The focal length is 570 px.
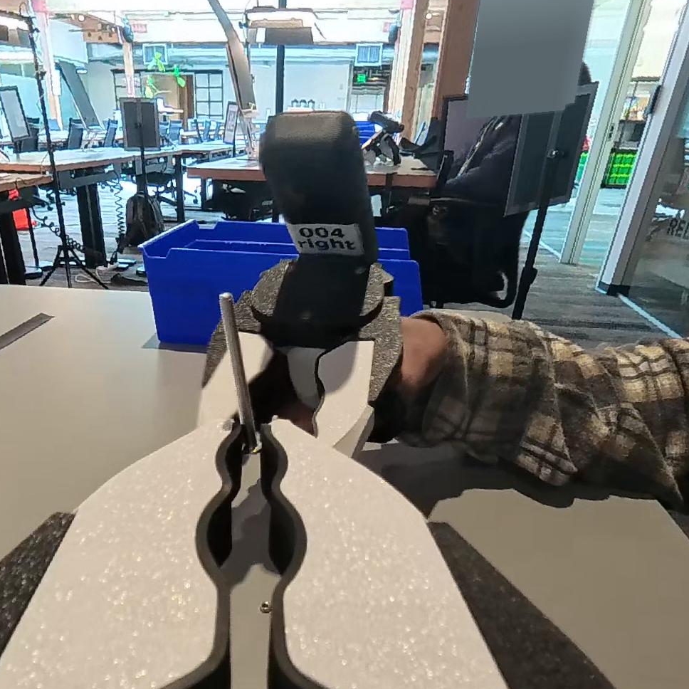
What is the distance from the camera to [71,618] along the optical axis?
0.07 m

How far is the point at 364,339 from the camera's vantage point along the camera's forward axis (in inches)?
11.94

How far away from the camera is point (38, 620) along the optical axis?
0.06 meters

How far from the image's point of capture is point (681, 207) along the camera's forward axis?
4.09 m

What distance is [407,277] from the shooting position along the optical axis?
1.982 feet

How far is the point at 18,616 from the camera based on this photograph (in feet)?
0.21

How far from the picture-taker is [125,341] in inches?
24.91

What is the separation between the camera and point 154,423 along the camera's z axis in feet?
1.46
